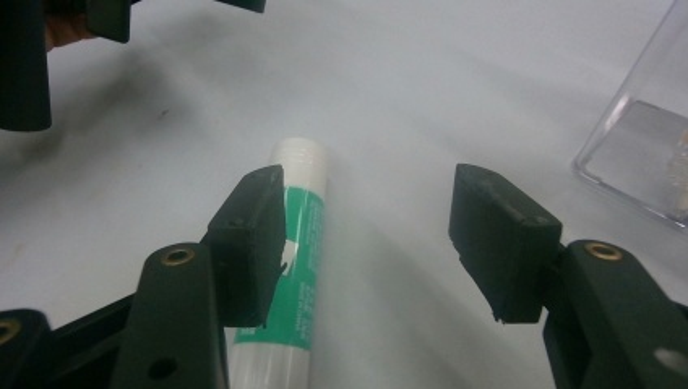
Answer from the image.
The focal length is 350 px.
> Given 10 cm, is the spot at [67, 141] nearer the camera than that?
nope
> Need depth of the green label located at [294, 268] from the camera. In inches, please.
4.7 in
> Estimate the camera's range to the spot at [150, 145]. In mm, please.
194 mm
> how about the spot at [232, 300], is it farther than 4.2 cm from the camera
yep
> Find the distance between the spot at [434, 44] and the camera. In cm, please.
21.2 cm
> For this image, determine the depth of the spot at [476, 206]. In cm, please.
8.9 cm
